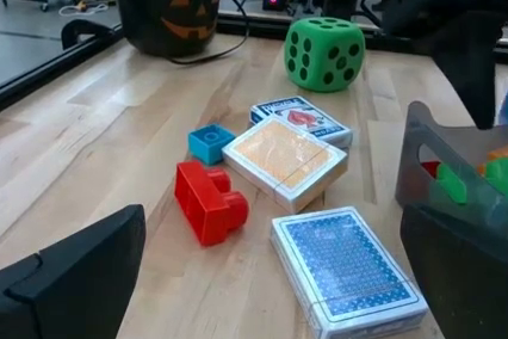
Input: Moving the green die toward the red block near (212, 205): is that a move to the left or to the right in this view?
Output: Left
Input: what vertical direction in the picture gets the gripper away from the green die, down or up?
Output: Down
Input: The green die is the destination. Which way should the blue block near (210, 137) be pushed: left or right?
Output: Right
Input: From the camera's point of view, does the green die need to move closer or farther to get to the red block near (212, 205)?
Output: Closer
